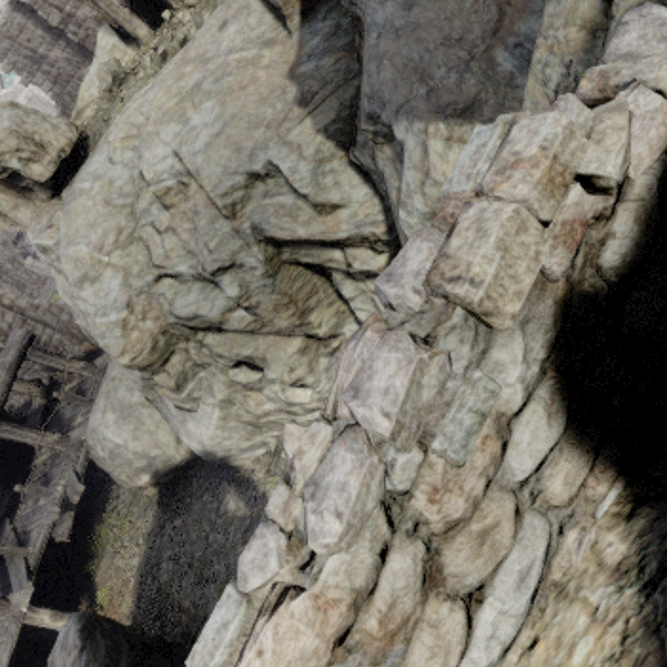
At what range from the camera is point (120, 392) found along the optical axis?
15.5m

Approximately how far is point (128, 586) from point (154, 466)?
301 cm

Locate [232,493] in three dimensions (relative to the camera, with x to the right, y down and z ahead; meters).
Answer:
(-2.08, 3.38, 13.18)

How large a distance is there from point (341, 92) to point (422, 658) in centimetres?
735

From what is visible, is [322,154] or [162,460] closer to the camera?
[322,154]

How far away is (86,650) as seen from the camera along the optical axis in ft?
32.4

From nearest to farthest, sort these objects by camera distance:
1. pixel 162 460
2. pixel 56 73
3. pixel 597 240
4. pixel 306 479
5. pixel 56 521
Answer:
pixel 306 479 → pixel 597 240 → pixel 162 460 → pixel 56 521 → pixel 56 73

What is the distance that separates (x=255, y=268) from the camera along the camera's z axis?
9.04 m

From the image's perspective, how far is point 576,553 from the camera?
149 centimetres

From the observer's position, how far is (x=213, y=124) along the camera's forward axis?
880 cm

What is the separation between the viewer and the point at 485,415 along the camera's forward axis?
3.98 feet

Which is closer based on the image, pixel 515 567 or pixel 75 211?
pixel 515 567

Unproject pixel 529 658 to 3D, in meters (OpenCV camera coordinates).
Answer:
(0.47, 0.78, 1.43)

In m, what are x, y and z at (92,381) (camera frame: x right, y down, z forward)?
(-6.96, 1.37, 18.38)

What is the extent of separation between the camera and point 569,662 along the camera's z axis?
4.48 ft

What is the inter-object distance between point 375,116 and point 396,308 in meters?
5.45

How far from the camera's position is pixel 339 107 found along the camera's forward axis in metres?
7.61

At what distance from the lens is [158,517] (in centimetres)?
1538

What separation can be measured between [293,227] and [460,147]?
3691mm

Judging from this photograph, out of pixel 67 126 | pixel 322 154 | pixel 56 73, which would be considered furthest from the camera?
pixel 56 73

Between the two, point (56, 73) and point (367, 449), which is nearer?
point (367, 449)

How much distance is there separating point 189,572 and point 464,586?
13.2 metres

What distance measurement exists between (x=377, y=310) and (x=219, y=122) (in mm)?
3487
